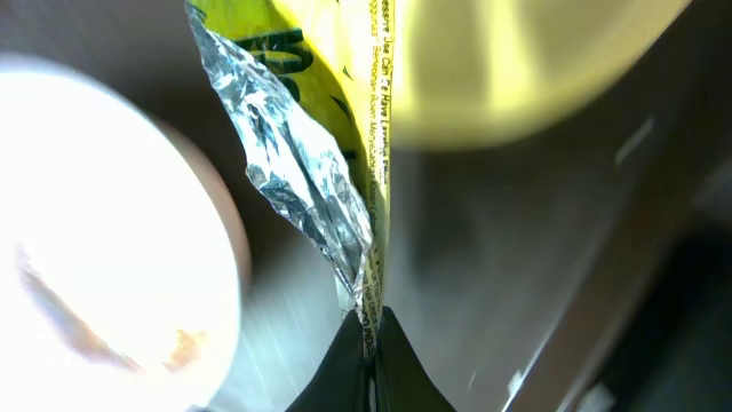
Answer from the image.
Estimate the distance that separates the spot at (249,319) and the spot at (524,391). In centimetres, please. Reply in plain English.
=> The actual distance between the spot at (249,319) and the spot at (524,391) is close to 12.8 centimeters.
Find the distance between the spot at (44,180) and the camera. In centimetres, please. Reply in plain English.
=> The camera is separated from the spot at (44,180) by 15.3 centimeters.
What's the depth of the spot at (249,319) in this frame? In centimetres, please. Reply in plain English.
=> Along the camera's viewing axis, the spot at (249,319) is 16.7 centimeters out.
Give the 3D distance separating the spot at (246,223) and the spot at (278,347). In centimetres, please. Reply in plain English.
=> From the spot at (246,223) to the spot at (278,347) it is 5.8 centimeters.
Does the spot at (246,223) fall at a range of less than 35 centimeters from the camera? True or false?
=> True.
